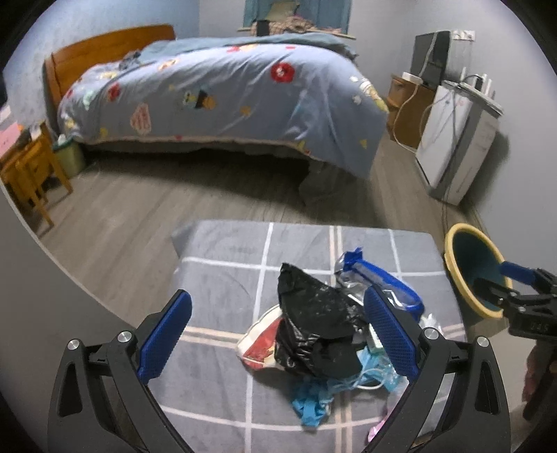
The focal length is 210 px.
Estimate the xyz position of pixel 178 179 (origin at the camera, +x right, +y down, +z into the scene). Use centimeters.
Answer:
(-44.6, -22.5, 86.1)

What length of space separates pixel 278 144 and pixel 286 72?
0.254m

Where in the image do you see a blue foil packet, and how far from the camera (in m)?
(383, 279), 0.258 m

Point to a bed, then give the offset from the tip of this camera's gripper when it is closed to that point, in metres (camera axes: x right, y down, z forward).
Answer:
[223, 98], offset (-0.191, -0.487, 0.487)

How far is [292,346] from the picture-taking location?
0.182 metres

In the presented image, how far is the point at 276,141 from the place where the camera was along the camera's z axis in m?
0.669

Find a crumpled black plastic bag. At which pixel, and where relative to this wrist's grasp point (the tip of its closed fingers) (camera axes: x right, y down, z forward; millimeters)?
(313, 314), offset (39, 58, 91)

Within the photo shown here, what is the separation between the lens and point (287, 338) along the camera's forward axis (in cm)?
19.2

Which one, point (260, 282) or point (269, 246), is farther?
point (269, 246)

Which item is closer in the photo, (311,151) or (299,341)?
(299,341)

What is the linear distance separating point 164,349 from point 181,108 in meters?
0.856

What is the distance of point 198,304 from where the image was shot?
0.952ft

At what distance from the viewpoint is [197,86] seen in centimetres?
60.8

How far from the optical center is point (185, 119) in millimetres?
694

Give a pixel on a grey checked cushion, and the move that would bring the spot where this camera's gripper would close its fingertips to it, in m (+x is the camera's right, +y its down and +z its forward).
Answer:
[223, 275], offset (-0.088, 0.038, 0.196)

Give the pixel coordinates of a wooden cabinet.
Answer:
[407,112]

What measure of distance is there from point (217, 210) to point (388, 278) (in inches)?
24.84

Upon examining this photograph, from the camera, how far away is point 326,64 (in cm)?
50.8

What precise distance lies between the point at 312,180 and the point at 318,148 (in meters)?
0.165

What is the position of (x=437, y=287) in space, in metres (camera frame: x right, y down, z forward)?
(0.304, 0.110, 0.317)

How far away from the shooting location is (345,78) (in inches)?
20.04

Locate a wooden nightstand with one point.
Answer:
(31, 167)

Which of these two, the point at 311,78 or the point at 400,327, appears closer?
the point at 400,327
